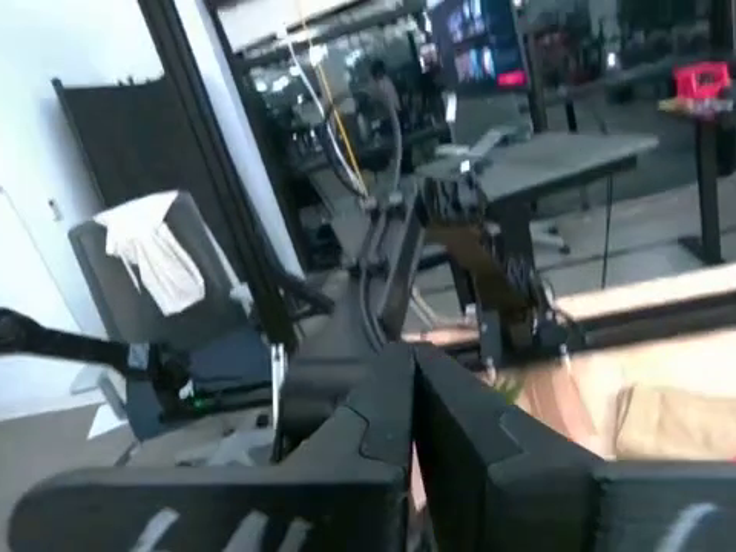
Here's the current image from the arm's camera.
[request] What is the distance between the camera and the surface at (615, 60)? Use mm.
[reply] 3453
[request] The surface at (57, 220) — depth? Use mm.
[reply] 2946
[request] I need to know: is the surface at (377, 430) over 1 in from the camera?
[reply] Yes
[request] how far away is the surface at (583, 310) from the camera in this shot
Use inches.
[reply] 32.5
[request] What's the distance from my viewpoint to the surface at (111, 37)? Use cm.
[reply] 331.9
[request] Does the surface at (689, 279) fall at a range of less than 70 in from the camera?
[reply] Yes
